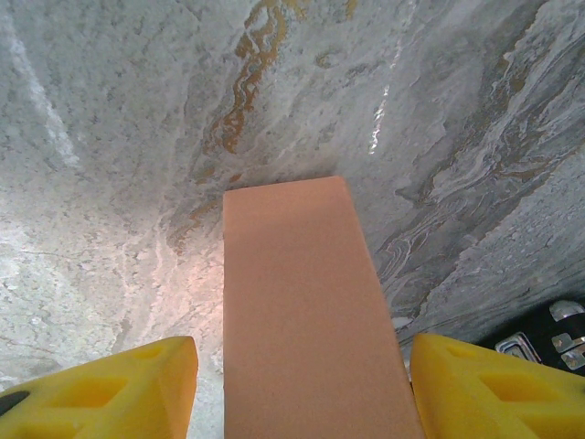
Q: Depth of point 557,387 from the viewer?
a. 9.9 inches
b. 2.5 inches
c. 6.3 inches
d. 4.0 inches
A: b
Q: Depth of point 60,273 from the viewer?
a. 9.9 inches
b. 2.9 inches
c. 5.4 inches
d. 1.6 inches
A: c
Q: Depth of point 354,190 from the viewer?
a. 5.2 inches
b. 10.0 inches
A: a
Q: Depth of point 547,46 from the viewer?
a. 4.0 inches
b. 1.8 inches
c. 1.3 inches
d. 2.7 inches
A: a
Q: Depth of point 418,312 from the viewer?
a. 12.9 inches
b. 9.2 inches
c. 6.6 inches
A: b
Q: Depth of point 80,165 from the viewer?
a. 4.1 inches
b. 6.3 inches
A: a
